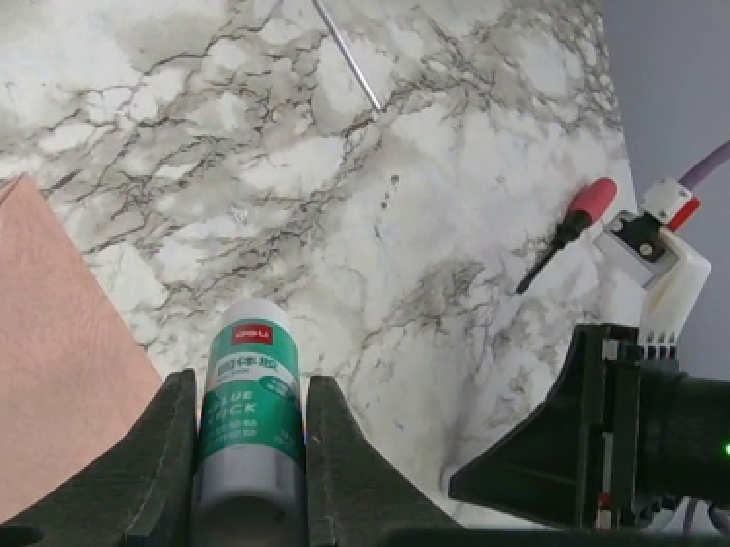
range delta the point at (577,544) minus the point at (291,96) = -33.6 centimetres
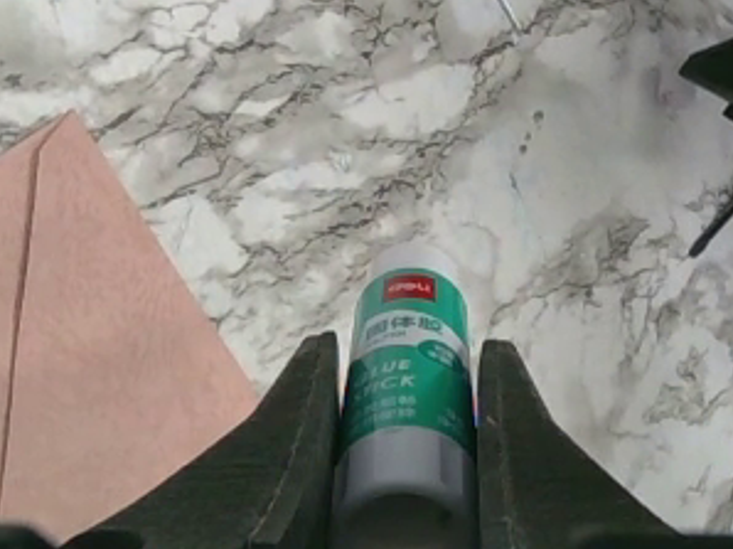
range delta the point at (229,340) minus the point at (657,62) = -18.9 centimetres
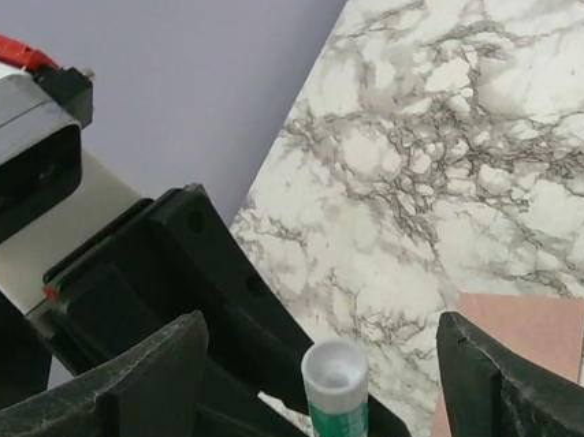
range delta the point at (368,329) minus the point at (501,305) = 10.1 centimetres
